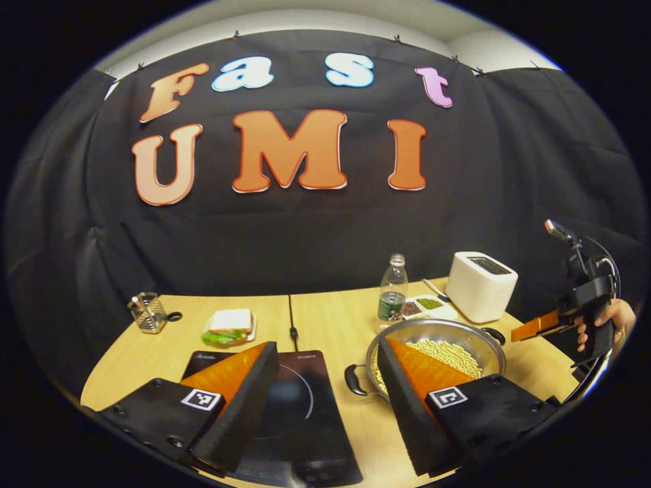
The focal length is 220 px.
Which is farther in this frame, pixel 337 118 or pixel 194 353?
pixel 337 118

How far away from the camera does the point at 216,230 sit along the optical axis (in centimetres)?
61.4

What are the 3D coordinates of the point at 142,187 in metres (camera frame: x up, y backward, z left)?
(0.227, -0.528, 0.635)

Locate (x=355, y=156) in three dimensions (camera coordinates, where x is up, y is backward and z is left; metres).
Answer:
(0.282, -0.569, -0.087)

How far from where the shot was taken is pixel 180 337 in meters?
0.415

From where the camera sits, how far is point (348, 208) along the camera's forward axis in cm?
62.0

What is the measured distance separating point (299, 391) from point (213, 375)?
259mm

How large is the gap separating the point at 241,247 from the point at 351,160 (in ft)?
1.464

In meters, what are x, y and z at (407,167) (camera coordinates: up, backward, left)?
(0.265, -0.593, -0.251)

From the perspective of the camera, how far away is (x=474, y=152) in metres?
0.581

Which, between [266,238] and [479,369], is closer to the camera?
[479,369]

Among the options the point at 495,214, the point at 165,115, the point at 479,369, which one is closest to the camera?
the point at 479,369

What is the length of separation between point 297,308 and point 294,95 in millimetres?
713

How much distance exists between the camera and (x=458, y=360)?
30.9 cm

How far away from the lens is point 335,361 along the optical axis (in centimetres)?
38.8

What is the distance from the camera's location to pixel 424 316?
50.3cm

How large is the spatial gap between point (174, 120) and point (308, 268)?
73.7cm

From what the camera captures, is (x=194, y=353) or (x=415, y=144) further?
(x=415, y=144)

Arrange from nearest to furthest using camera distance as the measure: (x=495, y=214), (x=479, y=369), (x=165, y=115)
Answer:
(x=479, y=369) < (x=165, y=115) < (x=495, y=214)

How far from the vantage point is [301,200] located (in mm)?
601

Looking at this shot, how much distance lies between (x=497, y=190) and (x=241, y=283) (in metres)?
1.062

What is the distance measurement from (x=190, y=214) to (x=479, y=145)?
104.4cm

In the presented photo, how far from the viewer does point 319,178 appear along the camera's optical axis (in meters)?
0.586
